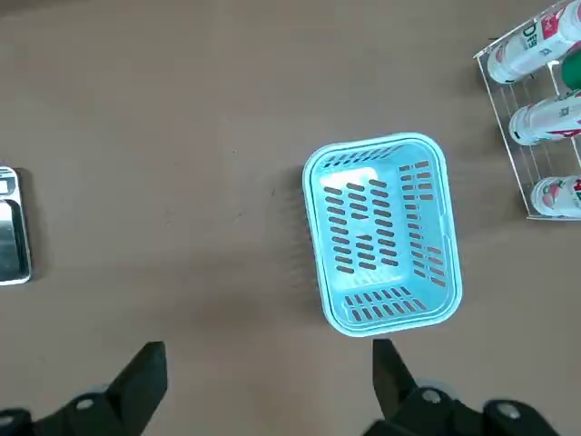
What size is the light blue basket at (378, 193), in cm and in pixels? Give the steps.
Real size ≈ 27.0 cm
Edge pixels: (368, 140), (398, 329)
Size in the image = √((398 - 368)² + (329 - 140)²) = 191 px
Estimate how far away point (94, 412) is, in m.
0.09
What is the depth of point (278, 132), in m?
0.63
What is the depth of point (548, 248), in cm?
65.4
